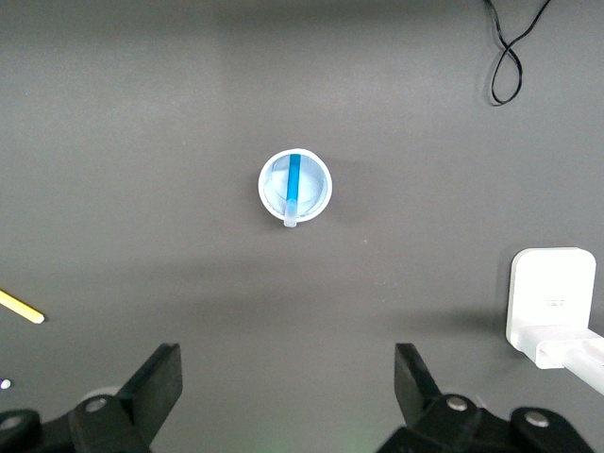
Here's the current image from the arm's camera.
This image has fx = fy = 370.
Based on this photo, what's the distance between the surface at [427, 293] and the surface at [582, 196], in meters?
Approximately 0.269 m
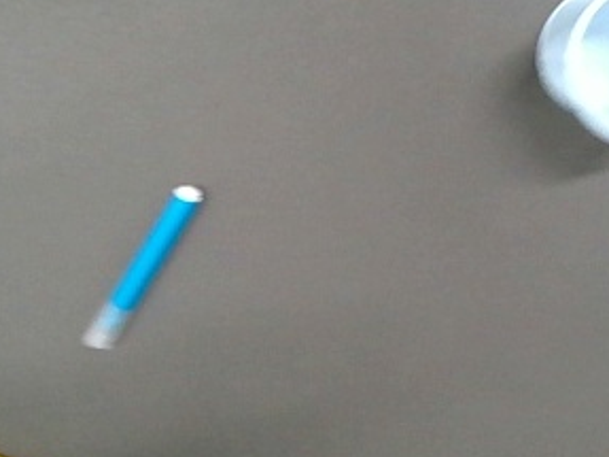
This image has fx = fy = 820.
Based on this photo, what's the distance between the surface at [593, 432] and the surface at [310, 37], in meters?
Approximately 0.340 m
